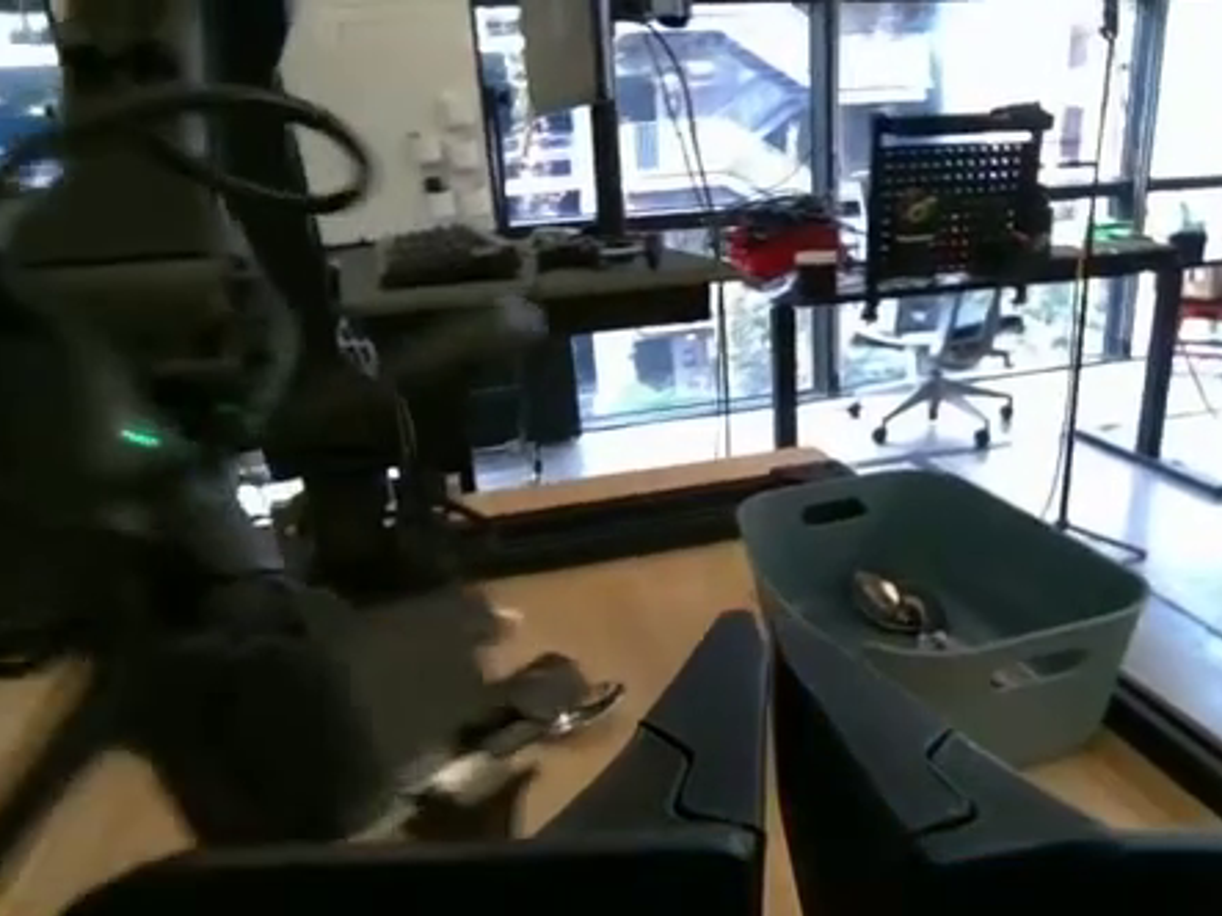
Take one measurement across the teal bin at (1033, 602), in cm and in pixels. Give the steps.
Physical span ≈ 22.0 cm
Edge pixels: (771, 494), (1112, 692)
Span in the image = √((1112 - 771)² + (692 - 494)²) = 394 px
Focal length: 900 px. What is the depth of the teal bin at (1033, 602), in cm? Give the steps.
Depth = focal length · physical span / span in the image = 900 · 22.0 / 394 = 50.3 cm
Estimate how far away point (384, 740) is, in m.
0.233
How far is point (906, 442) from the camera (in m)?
3.605
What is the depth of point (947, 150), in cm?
227.3
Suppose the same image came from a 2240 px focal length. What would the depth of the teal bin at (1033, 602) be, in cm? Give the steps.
Depth = focal length · physical span / span in the image = 2240 · 22.0 / 394 = 125.1 cm
